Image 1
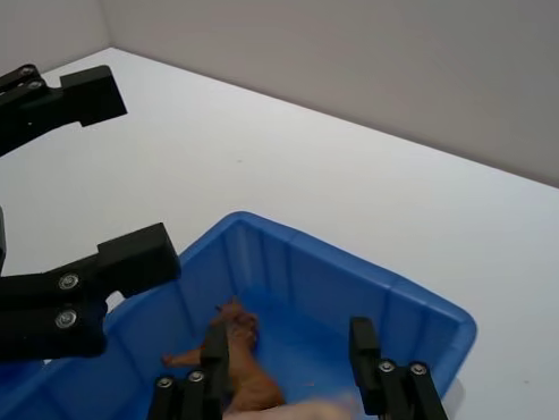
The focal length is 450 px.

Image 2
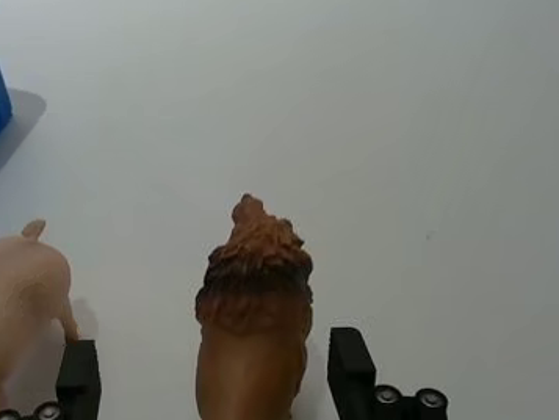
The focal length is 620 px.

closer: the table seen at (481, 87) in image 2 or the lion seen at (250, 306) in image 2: The lion.
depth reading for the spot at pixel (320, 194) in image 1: 44.5 centimetres.
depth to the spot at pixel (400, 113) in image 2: 32.1 centimetres.
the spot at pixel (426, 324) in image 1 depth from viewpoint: 25.7 centimetres.
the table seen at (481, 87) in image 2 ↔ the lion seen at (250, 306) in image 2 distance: 22.3 centimetres.
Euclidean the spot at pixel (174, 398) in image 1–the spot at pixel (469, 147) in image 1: 41.8 centimetres.
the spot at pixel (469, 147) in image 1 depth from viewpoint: 46.6 centimetres.
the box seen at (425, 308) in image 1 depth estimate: 25.1 centimetres.
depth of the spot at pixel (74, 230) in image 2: 26.3 centimetres.
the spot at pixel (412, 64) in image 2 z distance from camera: 34.7 centimetres.
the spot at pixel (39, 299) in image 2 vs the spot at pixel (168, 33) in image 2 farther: The spot at pixel (168, 33) in image 2.
